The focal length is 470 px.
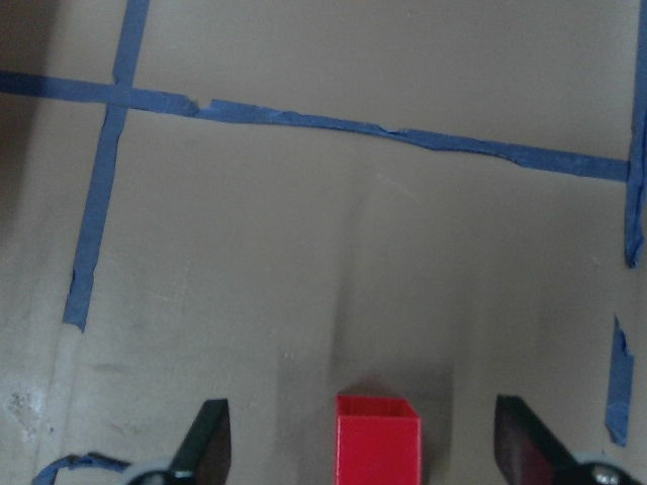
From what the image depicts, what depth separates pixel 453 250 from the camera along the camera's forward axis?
210mm

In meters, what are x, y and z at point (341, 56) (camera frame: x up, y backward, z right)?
(0.086, -0.217, 0.007)

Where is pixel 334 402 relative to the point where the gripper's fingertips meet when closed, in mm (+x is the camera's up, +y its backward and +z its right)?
(-12, -44, -8)

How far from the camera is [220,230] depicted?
210mm

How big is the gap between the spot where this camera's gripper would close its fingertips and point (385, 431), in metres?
0.019

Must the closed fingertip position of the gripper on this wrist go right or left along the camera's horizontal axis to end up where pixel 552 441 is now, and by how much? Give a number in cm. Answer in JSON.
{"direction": "right", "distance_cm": 4.6}

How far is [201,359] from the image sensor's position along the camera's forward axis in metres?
0.205

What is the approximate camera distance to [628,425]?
0.204 m

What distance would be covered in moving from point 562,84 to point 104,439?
25.9cm

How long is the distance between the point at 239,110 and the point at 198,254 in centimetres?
6.8

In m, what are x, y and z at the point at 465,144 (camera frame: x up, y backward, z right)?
(0.044, -0.213, 0.063)

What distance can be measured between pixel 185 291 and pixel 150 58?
108 mm

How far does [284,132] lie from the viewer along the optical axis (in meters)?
0.213

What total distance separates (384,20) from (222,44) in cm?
7.6

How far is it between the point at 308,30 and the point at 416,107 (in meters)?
0.061

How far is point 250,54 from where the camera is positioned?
8.52 inches

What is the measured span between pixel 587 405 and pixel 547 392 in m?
0.019

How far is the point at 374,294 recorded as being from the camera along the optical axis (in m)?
0.208

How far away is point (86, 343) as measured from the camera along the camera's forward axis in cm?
20.5

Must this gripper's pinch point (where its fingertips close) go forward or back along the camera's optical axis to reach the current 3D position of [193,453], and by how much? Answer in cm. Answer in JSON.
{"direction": "back", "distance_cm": 4.4}

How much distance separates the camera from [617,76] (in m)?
0.217

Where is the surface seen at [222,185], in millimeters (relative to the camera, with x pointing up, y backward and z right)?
(26, -211, -46)
